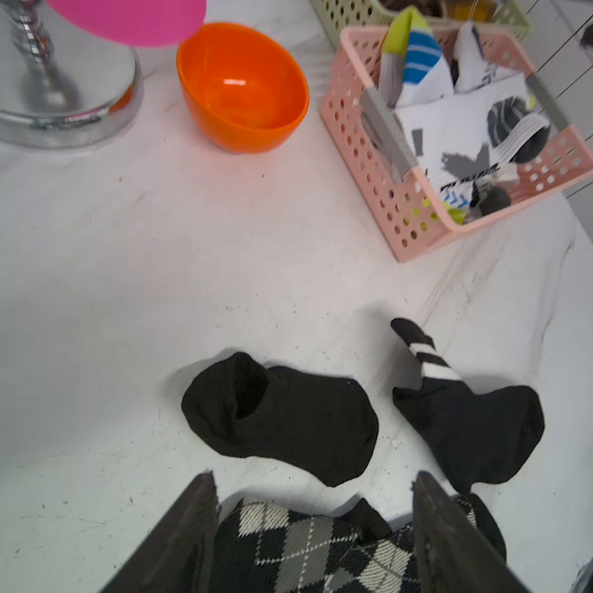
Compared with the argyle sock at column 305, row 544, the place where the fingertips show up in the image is higher.
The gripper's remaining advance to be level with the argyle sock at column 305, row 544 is 6.0 centimetres.
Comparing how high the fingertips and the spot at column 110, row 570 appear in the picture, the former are higher.
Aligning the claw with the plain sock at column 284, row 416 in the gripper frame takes 1.2 centimetres left and 9.3 centimetres down.
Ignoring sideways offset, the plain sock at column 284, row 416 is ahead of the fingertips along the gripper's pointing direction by 11.7 centimetres.
